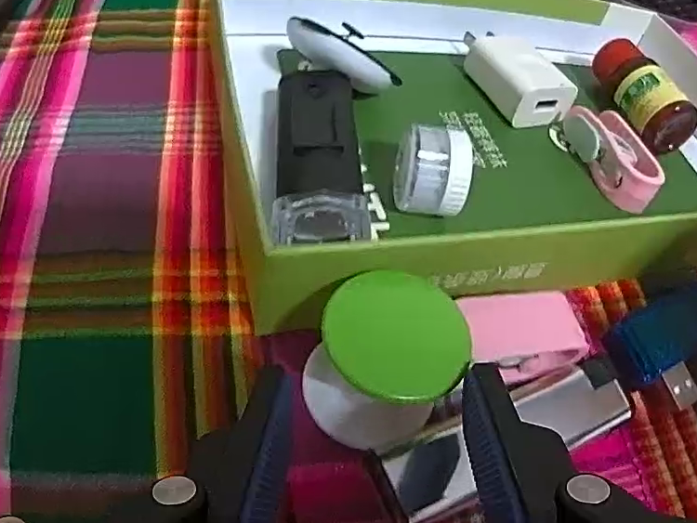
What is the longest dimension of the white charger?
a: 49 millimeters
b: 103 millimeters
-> a
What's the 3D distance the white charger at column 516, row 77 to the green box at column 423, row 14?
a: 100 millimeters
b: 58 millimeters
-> b
